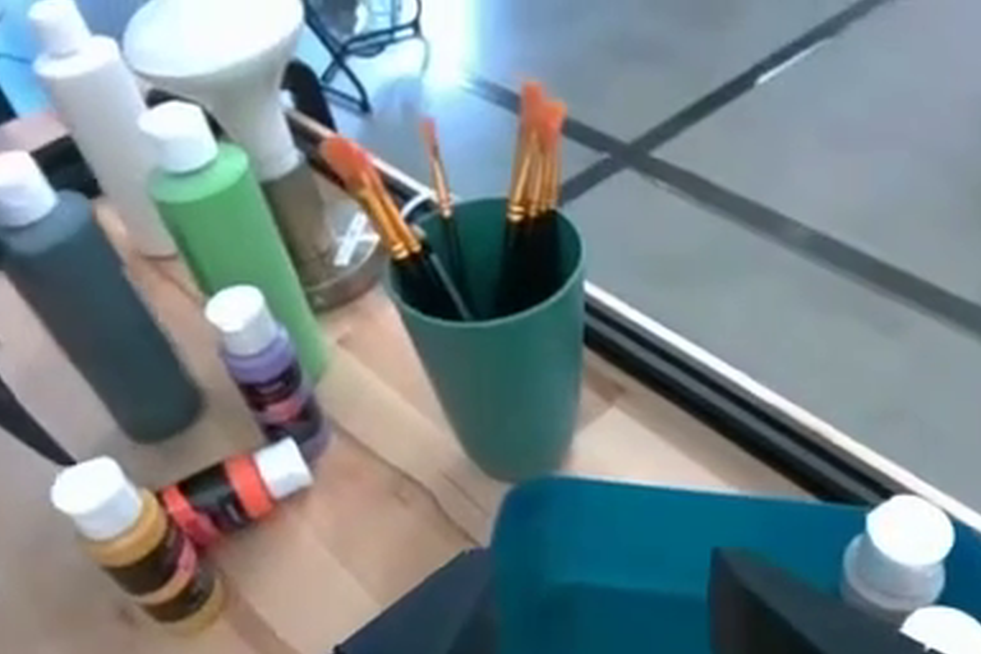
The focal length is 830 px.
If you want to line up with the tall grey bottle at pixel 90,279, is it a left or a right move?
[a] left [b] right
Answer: a
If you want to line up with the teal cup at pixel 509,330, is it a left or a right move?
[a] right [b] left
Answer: b
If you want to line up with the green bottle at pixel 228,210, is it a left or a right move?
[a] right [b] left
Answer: b
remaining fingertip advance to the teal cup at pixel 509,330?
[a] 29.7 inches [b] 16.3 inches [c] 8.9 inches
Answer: c
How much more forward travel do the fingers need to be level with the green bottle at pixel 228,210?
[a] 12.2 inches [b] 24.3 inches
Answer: a
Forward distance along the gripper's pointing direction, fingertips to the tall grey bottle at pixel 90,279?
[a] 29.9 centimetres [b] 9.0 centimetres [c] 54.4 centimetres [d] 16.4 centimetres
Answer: a
